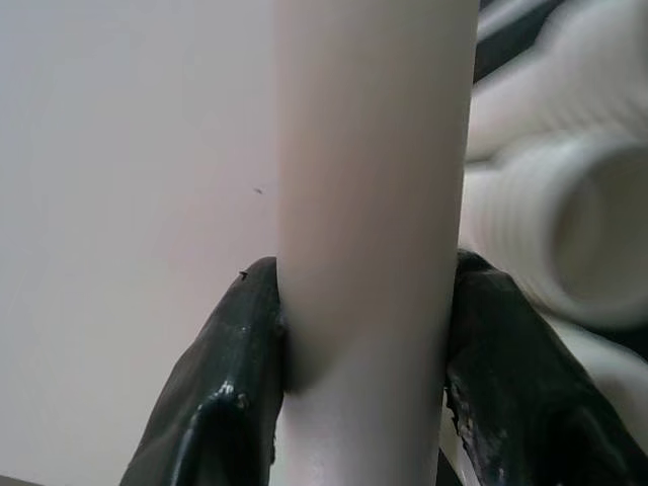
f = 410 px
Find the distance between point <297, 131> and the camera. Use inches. Roughly 2.7 inches.
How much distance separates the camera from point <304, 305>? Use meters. Roughly 0.071 meters.
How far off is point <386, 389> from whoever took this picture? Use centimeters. Roughly 7.3 centimeters.
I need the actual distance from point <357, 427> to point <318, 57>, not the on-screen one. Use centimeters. Roughly 6.4 centimeters.
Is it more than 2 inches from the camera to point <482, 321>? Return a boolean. True
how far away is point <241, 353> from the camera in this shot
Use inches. Roughly 2.4 inches.
